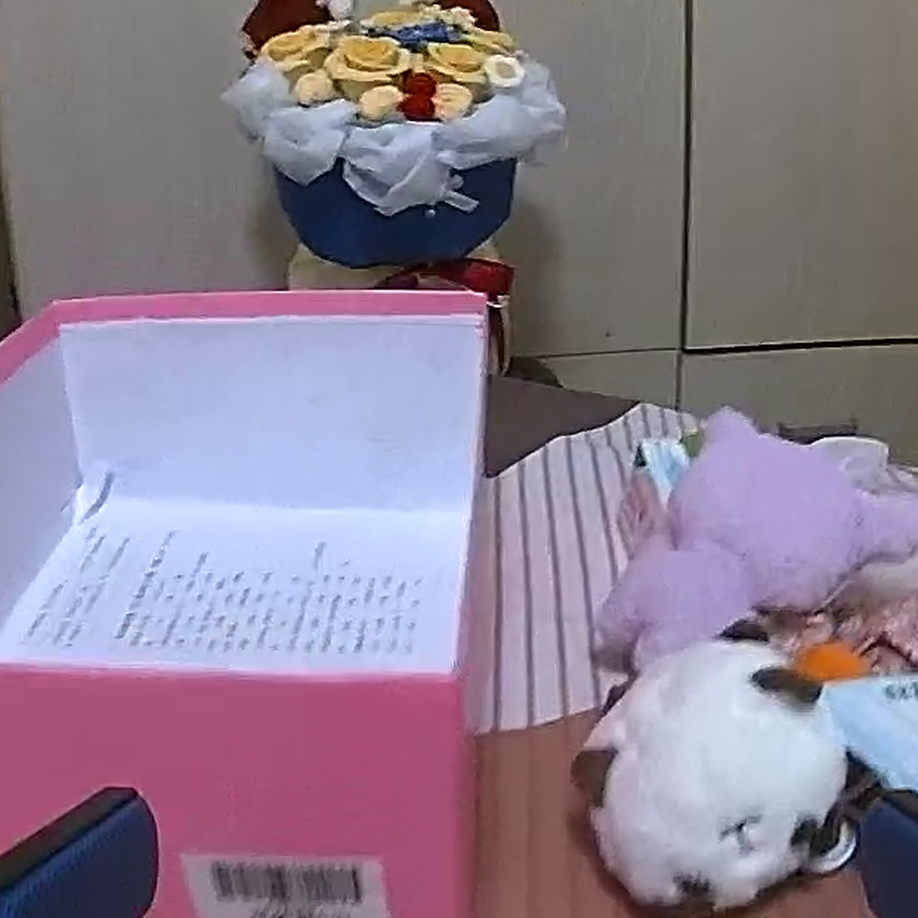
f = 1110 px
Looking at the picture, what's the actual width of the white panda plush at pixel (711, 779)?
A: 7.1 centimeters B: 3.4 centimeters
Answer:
A
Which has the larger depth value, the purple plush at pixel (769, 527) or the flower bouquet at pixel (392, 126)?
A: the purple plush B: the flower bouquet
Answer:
B
